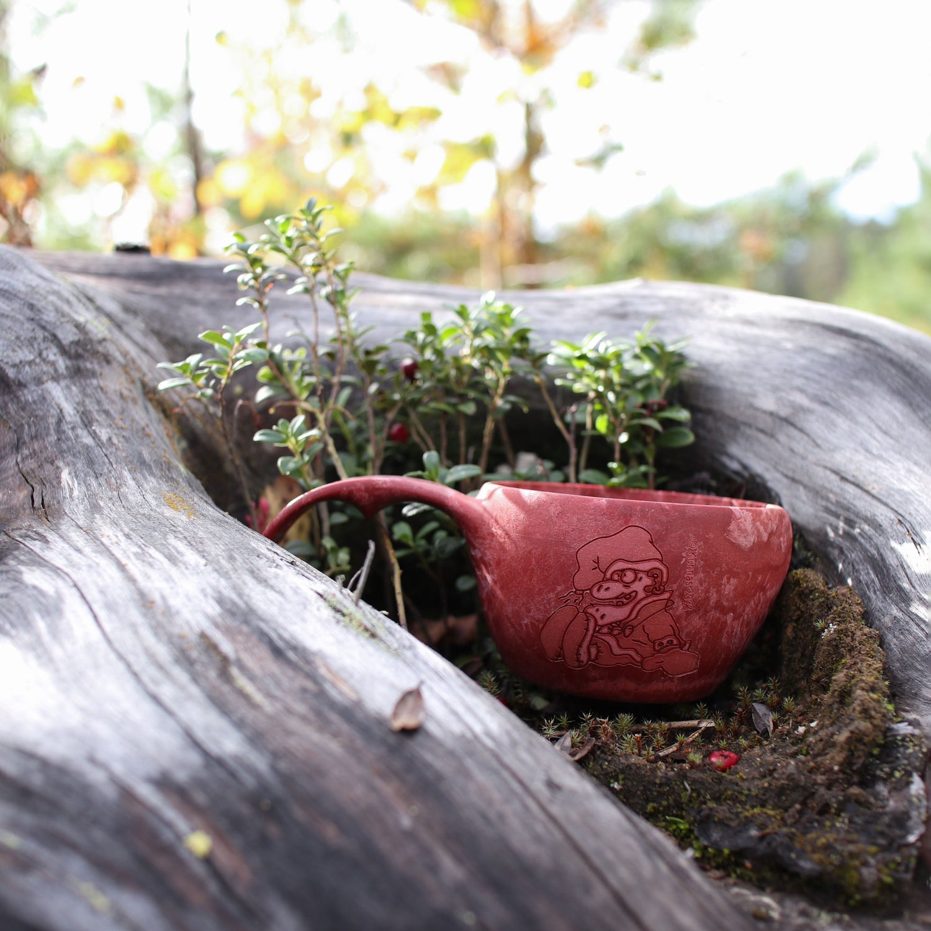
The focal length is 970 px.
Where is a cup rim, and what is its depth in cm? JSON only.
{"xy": [633, 495], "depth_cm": 34.1}
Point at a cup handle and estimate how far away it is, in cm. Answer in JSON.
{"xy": [378, 499], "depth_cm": 30.0}
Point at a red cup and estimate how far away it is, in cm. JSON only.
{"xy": [603, 579], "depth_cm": 27.8}
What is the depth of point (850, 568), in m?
0.31
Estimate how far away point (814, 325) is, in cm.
38.1
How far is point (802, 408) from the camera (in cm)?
35.7
